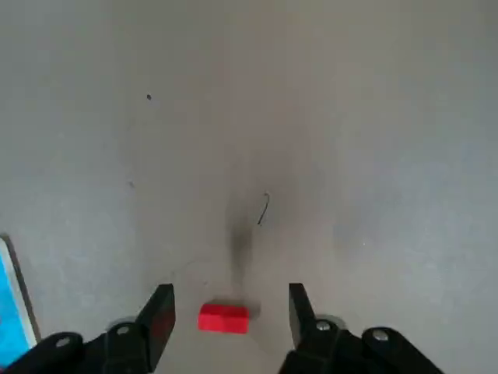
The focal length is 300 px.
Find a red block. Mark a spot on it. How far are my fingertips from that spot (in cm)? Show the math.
Where the fingertips would meet: at (233, 294), depth ≈ 15.6 cm
Red block: at (220, 319), depth ≈ 19.1 cm
Forward = object depth - fingertip depth = 19.1 - 15.6 = 3.5 cm
Right of the fingertips ≈ -1.0 cm
Down from the fingertips ≈ 2.8 cm
Total distance = √(forward² + right² + down²) = √(3.5² + (-1.0)² + 2.8²) = 4.6 cm
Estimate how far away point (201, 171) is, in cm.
18.4
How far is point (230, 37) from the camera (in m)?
0.17
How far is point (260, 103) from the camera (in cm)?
17.6
